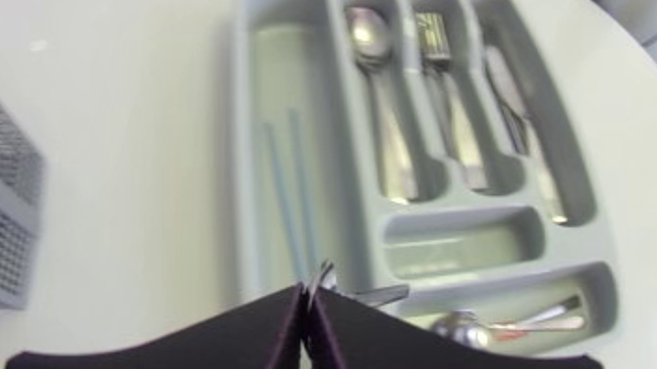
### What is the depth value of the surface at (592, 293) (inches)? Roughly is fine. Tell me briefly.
The camera is separated from the surface at (592, 293) by 12 inches.

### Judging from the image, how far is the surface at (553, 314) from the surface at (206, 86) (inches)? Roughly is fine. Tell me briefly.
The straight-line distance between the surface at (553, 314) and the surface at (206, 86) is 14 inches.

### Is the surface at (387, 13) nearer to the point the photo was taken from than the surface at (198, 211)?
No

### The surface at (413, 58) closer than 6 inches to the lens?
No

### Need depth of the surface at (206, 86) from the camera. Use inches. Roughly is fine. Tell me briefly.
The surface at (206, 86) lies at roughly 15 inches from the camera.

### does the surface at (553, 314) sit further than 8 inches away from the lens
Yes

